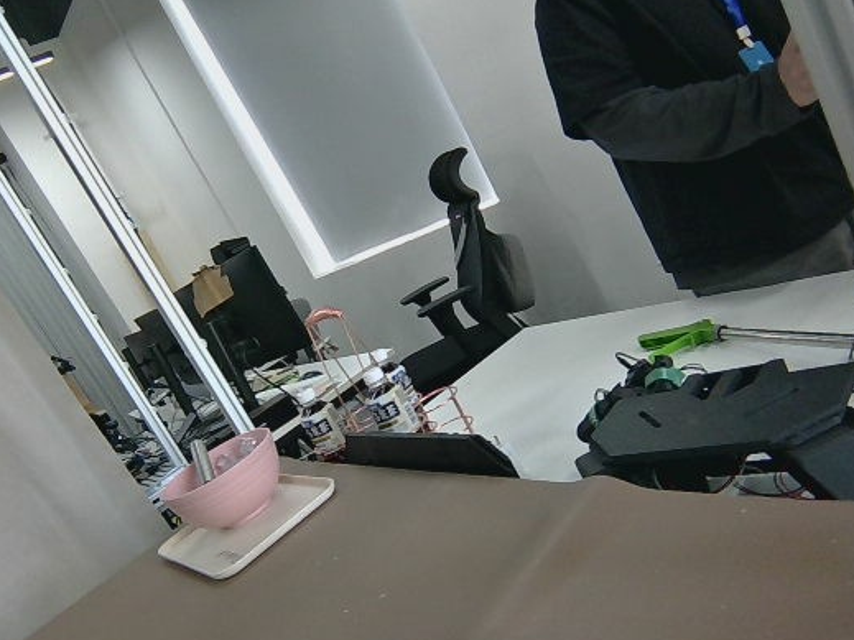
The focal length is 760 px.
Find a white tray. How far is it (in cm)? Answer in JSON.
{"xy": [218, 555], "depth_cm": 110.8}
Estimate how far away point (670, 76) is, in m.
1.225
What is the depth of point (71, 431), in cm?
183.8
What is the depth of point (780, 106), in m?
1.031
